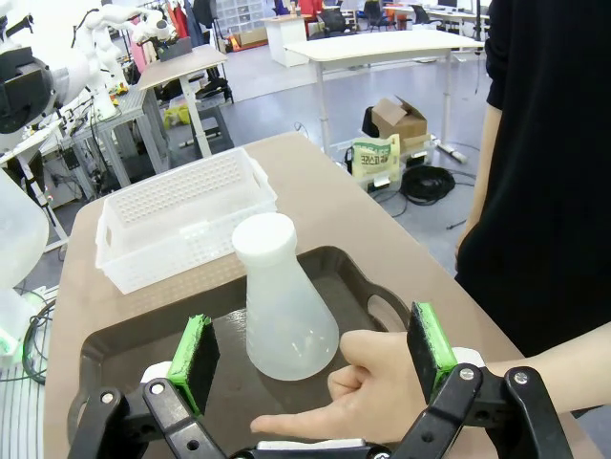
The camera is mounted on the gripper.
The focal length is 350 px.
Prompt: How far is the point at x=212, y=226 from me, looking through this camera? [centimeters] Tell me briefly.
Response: Maybe 47.2 centimetres.

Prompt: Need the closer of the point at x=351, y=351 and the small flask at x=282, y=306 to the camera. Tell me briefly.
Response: I'd say the point at x=351, y=351.

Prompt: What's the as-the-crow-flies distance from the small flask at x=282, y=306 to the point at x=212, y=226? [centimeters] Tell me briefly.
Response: It comes to 22.7 centimetres.

